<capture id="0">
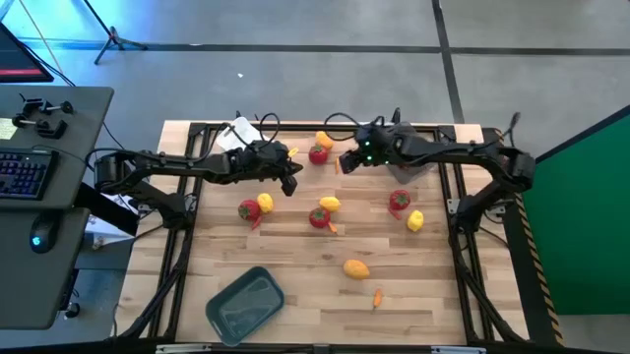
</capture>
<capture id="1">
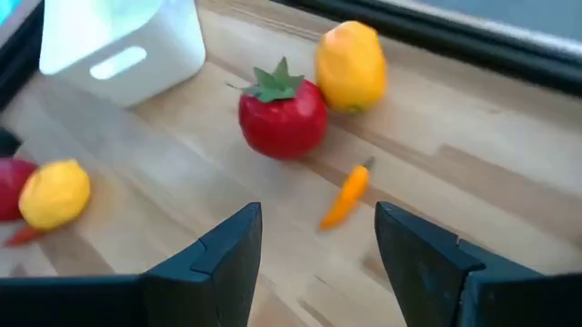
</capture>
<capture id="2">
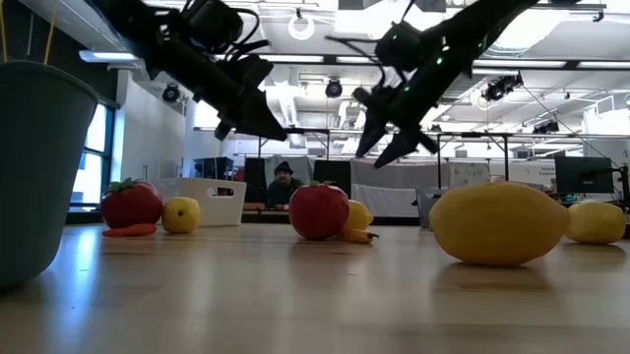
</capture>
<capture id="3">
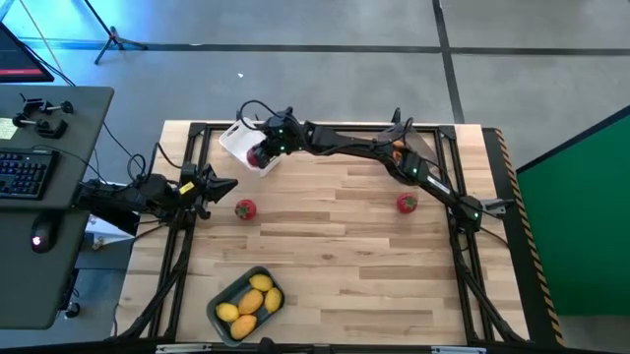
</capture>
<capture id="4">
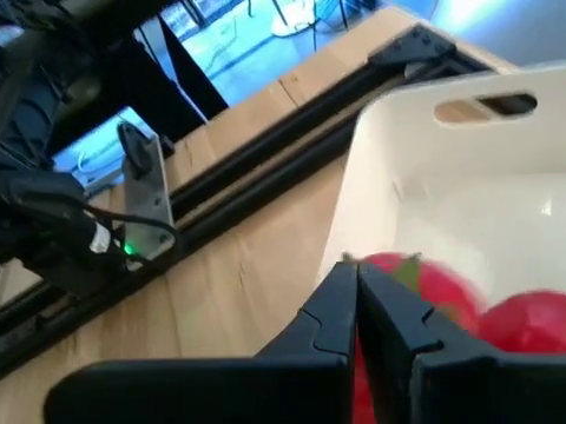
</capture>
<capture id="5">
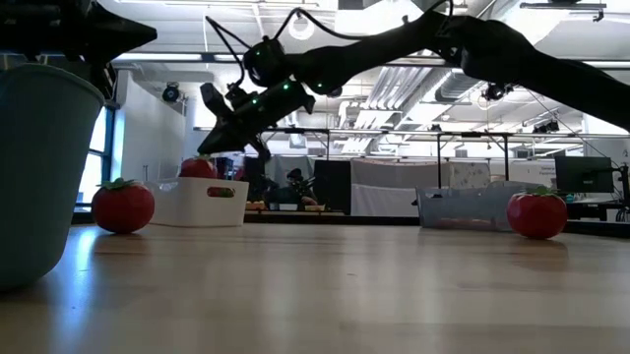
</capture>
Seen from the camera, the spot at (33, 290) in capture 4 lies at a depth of 15.9 inches.
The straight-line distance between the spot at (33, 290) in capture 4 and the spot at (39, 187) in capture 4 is 6.1 inches.
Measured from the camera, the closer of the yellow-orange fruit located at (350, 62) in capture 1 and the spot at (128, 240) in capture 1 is the yellow-orange fruit located at (350, 62) in capture 1.
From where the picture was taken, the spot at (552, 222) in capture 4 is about 8.4 inches away.
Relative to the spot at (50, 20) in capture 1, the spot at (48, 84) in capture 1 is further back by 4.1 inches.
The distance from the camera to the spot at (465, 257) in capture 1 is 2.6 inches.
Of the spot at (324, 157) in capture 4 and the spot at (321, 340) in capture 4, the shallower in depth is the spot at (321, 340) in capture 4.
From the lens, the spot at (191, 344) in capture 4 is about 11.8 inches away.
